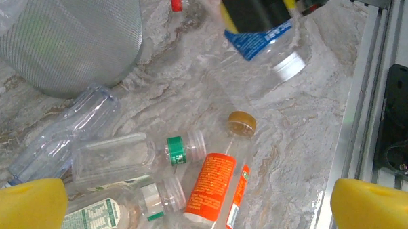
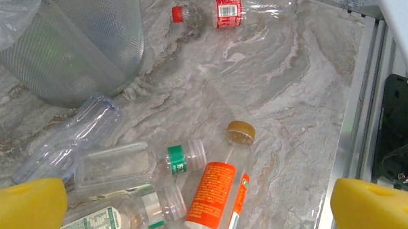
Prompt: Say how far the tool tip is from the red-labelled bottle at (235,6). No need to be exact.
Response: 44 cm

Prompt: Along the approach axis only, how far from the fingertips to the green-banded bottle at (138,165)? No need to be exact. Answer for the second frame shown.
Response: 19 cm

